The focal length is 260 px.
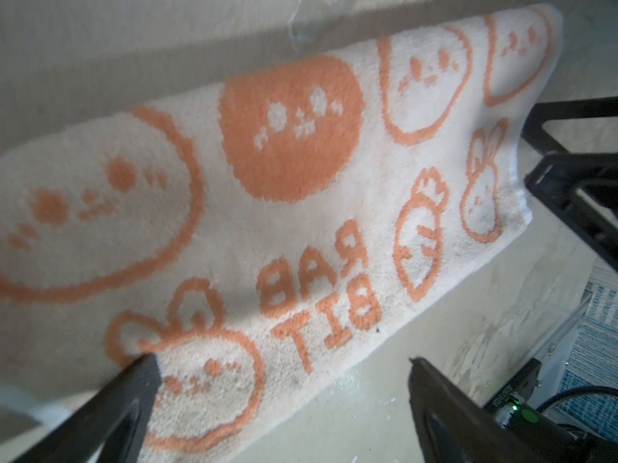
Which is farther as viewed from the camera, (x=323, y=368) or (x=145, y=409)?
(x=323, y=368)

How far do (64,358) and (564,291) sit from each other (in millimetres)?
520

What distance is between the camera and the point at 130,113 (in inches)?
2.61

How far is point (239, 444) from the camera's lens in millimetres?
120

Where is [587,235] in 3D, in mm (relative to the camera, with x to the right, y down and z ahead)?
(116, 1, 124)

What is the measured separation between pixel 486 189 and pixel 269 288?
13.8 centimetres

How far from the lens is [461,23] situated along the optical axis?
11.5 cm

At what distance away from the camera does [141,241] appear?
0.077 metres

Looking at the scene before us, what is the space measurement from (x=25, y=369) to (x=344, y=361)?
0.419 ft

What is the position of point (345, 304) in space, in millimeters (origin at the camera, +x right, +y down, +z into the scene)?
(17, 33, 133)

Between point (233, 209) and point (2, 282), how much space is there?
63 millimetres

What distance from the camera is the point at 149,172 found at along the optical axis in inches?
2.85

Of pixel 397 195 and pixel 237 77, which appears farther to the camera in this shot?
pixel 397 195

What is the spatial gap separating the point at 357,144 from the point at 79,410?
11.6cm

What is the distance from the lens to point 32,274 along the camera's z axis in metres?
0.064

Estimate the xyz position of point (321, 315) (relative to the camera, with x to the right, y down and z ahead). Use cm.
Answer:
(0.5, 3.7, 12.8)

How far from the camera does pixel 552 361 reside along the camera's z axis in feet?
1.568

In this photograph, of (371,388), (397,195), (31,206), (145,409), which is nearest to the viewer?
(31,206)

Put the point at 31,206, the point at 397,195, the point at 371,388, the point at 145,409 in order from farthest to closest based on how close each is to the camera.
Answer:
the point at 371,388
the point at 397,195
the point at 145,409
the point at 31,206

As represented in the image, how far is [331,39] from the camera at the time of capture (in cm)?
9.1

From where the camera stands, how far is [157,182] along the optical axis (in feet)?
0.244

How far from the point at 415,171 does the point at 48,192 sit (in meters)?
0.133

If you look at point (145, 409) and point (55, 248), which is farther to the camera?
point (145, 409)
